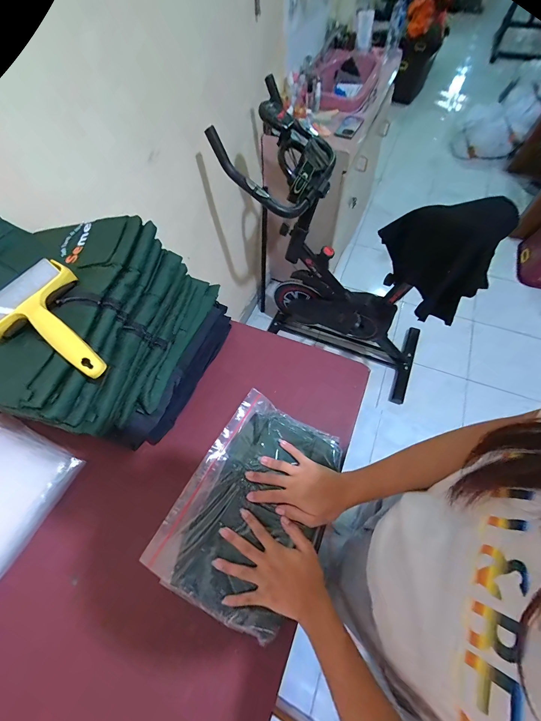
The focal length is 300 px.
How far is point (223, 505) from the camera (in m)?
0.422
